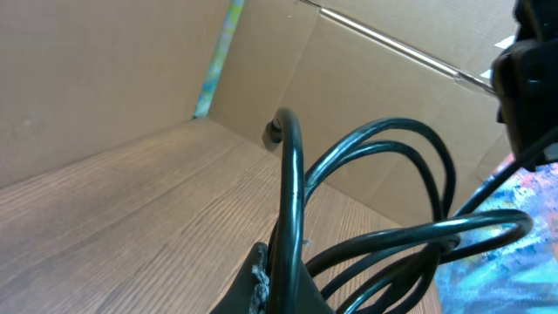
The camera sees pixel (536,230) at a depth of 75.0cm.
The camera is separated from pixel (170,140) by 73.5cm.
Between pixel (404,221) and pixel (34,122), the object deeper in the scene is pixel (404,221).
Going straight from pixel (536,230) to pixel (404,221) covers 32.7cm.
Between pixel (85,50) and pixel (227,30), the more distant from the lens is pixel (227,30).
